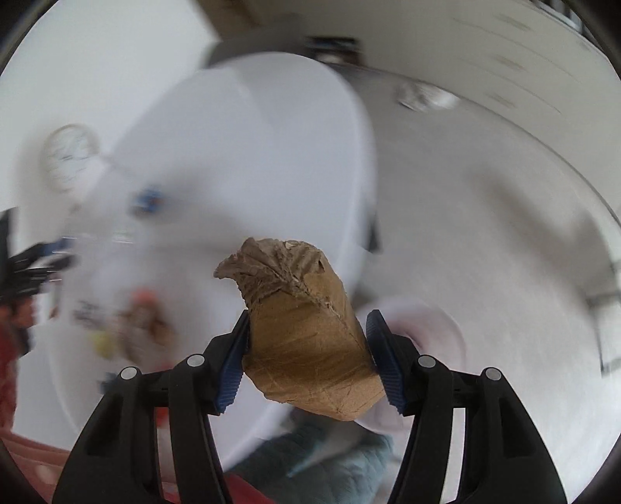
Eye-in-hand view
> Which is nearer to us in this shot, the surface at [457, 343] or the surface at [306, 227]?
The surface at [306, 227].
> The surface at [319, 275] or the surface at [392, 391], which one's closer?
The surface at [392, 391].
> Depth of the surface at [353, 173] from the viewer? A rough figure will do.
25 cm.
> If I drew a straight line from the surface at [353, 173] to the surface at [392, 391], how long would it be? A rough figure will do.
22 cm.
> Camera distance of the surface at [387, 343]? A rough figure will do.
8 cm.
